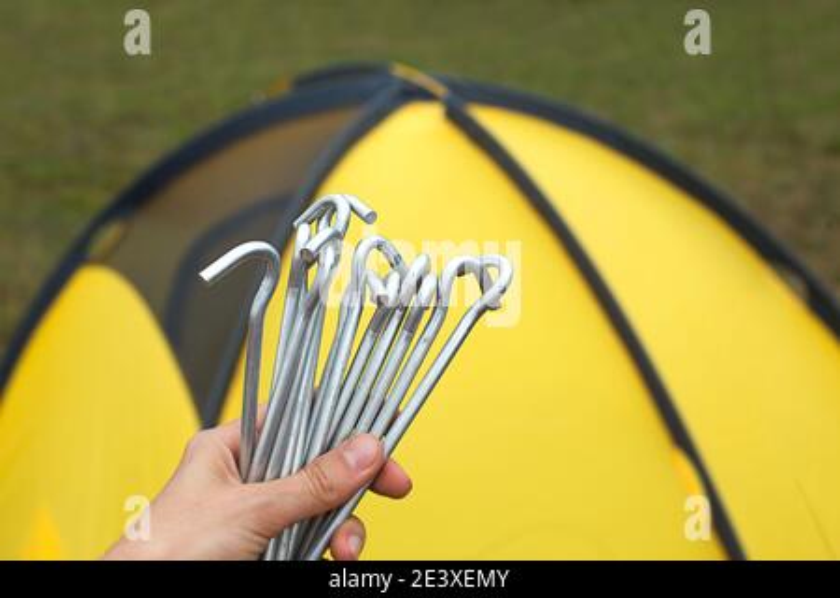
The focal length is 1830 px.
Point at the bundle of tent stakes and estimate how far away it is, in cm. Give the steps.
Pixel: (346, 370)
Opposite edges: (267, 557), (391, 243)
Span in pixels = √((391 − 267)² + (557 − 243)²) = 338 px
True span ≈ 16.0 cm
Depth = focal length × true span ÷ span in pixels = 1830 × 16.0 ÷ 338 = 86.6 cm
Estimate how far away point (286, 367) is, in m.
0.85
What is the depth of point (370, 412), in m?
0.88
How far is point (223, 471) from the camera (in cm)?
95.7
